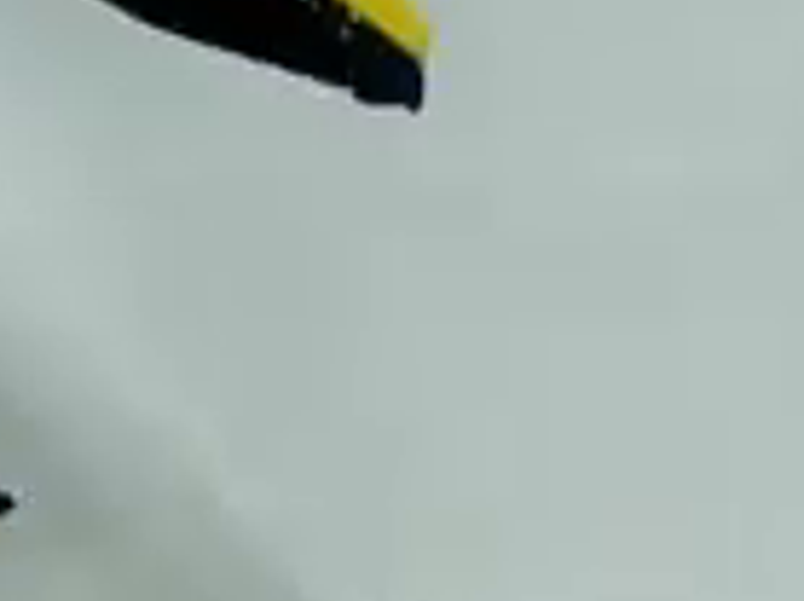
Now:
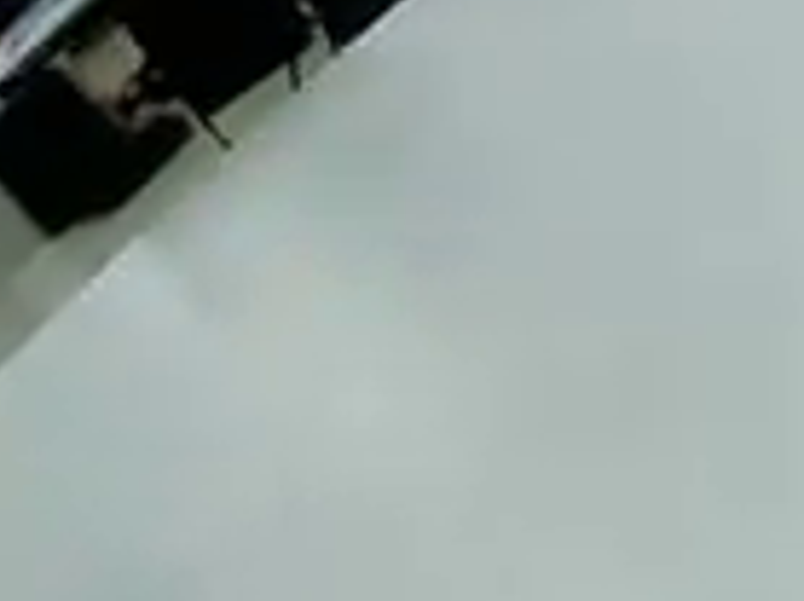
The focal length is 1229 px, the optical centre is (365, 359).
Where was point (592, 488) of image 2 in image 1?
[108, 276]
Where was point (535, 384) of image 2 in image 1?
[99, 175]
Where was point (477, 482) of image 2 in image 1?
[11, 248]
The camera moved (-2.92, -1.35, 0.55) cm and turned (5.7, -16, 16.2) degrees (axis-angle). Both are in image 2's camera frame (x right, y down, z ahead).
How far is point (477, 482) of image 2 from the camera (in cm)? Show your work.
In image 1: (11, 248)
Lens distortion: too large to triangulate
Estimated depth ≈ 28.1 cm
